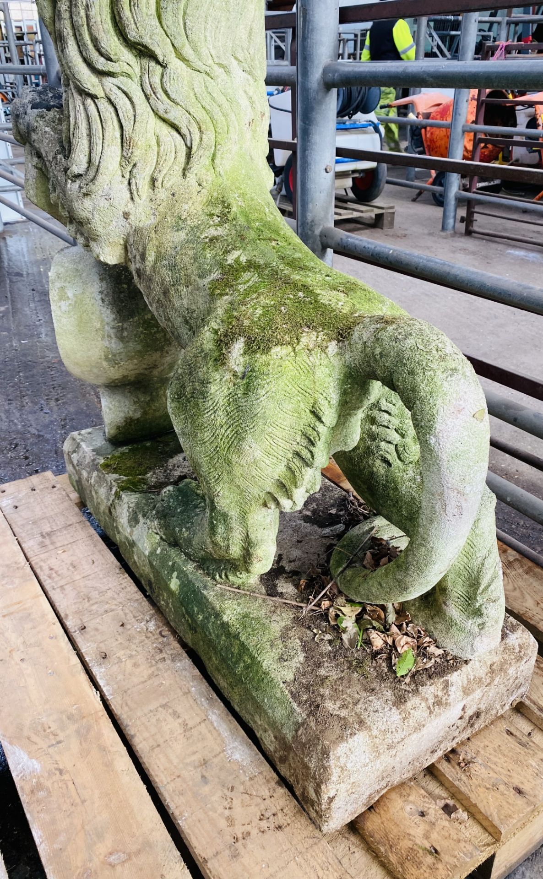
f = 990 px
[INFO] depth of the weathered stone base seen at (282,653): 1.3 metres
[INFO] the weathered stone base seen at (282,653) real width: 0.3 metres
